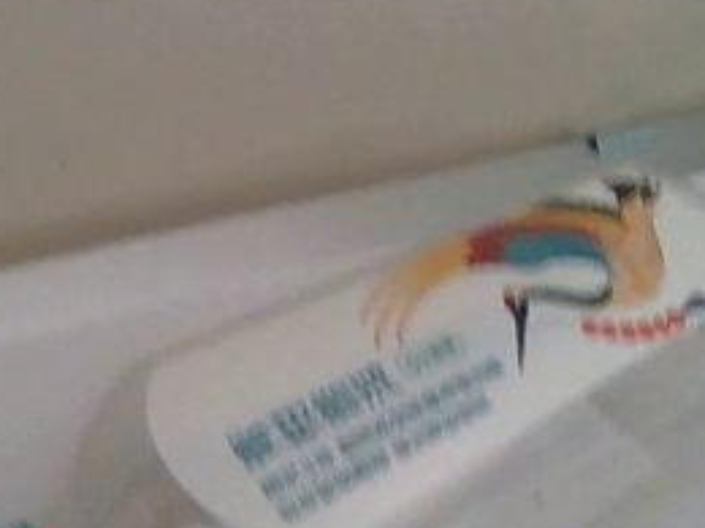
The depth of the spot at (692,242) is 206 mm.
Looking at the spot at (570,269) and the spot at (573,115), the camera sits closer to the spot at (570,269).
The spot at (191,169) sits 259 mm from the camera.
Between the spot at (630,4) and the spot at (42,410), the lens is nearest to the spot at (42,410).
